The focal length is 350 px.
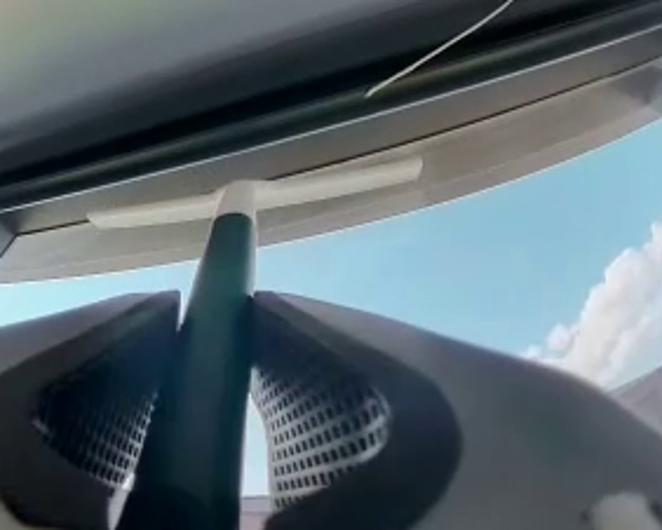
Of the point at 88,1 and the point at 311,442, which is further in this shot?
the point at 88,1

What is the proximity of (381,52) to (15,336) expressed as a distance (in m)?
0.236

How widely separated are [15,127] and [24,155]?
0.138 meters

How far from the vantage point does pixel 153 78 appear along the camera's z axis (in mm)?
277

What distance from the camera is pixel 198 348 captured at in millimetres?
109

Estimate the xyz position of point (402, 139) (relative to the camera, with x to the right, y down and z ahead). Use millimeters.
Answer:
(59, -93, 272)

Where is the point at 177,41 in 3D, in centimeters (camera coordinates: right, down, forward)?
(-13.3, -19.7, 25.6)

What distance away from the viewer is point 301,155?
0.867 ft

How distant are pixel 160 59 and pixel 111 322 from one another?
29.1cm

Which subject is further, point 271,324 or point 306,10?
point 306,10

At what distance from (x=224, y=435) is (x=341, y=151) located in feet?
0.723

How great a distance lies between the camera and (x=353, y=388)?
84mm

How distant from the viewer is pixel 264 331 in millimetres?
112

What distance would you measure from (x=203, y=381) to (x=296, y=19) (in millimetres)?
297

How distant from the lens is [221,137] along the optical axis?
208mm

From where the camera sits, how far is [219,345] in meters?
0.111

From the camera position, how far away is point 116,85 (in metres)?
0.273

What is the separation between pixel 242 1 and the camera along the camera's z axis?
24.3 centimetres

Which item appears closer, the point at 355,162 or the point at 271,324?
the point at 271,324

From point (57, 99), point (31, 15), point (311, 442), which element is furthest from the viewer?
point (57, 99)

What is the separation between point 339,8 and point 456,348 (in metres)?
0.299

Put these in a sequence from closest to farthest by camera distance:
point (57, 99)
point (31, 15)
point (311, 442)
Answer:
point (311, 442), point (31, 15), point (57, 99)

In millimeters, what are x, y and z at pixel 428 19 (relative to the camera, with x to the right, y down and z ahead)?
(77, -158, 210)
